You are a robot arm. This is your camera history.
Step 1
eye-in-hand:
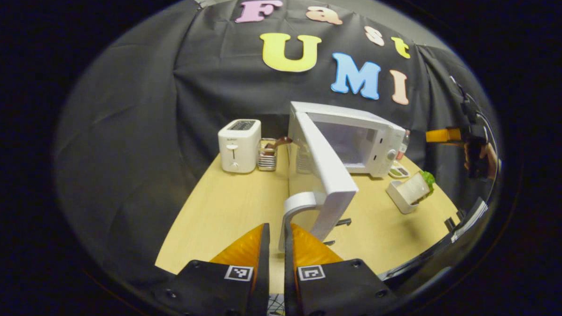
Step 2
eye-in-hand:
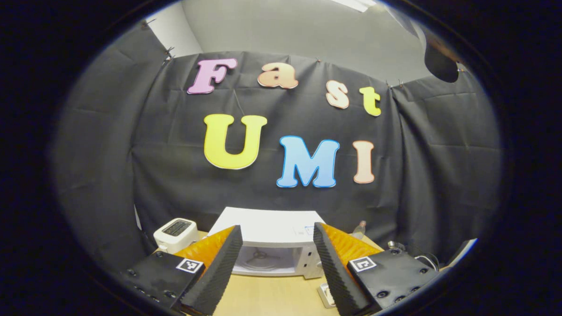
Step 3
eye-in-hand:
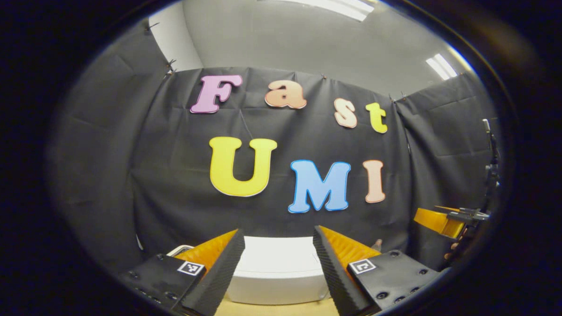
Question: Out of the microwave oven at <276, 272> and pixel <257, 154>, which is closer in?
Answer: Of the microwave oven at <276, 272> and pixel <257, 154>, the one in front from the camera's view is the microwave oven at <276, 272>.

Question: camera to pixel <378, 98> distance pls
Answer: From the look of it, pixel <378, 98> is 1026 millimetres from the camera.

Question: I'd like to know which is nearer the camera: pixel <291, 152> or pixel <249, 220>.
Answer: From the camera's viewpoint, the closer of pixel <291, 152> and pixel <249, 220> is pixel <249, 220>.

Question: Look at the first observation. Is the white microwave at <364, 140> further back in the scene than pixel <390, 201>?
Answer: yes

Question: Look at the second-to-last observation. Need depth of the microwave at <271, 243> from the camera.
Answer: The microwave at <271, 243> appears at a camera distance of 387 millimetres.

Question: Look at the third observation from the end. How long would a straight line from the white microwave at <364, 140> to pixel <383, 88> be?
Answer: The Euclidean distance from the white microwave at <364, 140> to pixel <383, 88> measures 578 millimetres.

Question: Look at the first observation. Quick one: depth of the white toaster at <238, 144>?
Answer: Relative to the camera, the white toaster at <238, 144> sits at a depth of 490 millimetres.

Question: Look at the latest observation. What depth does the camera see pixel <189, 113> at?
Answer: The range from the camera to pixel <189, 113> is 726 millimetres.

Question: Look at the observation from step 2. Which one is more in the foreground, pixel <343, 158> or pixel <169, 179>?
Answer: Pixel <343, 158> and pixel <169, 179> differ in depth, and the closer of them is pixel <169, 179>.

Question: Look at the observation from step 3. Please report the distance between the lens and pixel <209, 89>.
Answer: The photo places pixel <209, 89> at a depth of 787 millimetres.

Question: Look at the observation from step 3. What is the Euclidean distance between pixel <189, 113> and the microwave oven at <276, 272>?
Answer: The distance separating pixel <189, 113> and the microwave oven at <276, 272> is roughly 946 millimetres.

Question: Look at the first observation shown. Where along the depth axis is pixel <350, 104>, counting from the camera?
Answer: Pixel <350, 104> appears at a camera distance of 803 millimetres.

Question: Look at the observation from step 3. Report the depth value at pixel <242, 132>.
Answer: The estimated depth of pixel <242, 132> from the camera is 771 millimetres.

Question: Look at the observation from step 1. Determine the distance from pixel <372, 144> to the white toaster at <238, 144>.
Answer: The white toaster at <238, 144> lies at a distance from pixel <372, 144> of about 515 millimetres.

